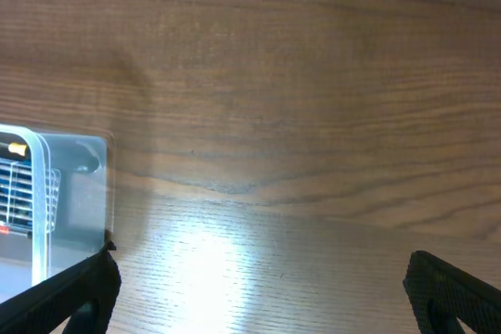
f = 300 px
[INFO] the container at 38,218 left-right relation to gripper: left
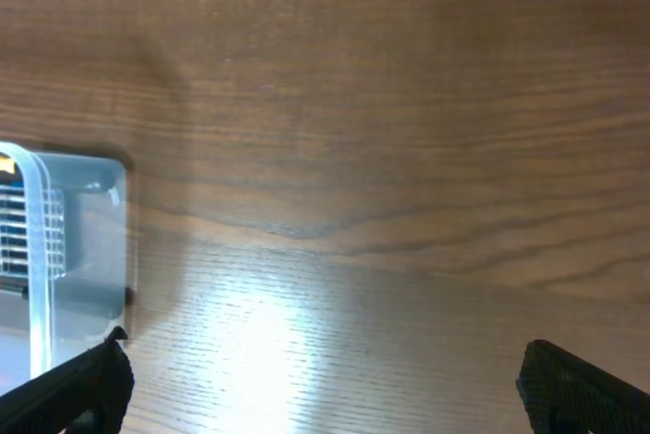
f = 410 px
[INFO] the container at 0,337 left-right relation to gripper: left
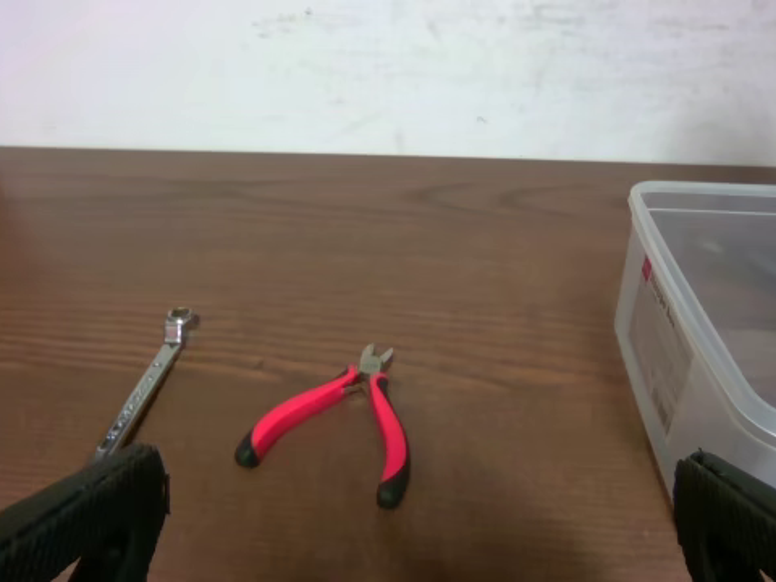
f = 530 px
[INFO] the container at 762,259 left-right relation to gripper: right
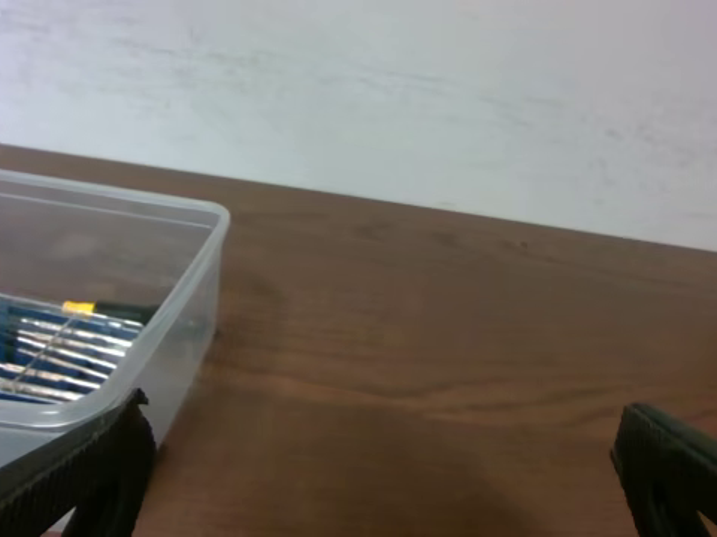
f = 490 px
[INFO] the container at 33,237 left-right relation to gripper: left
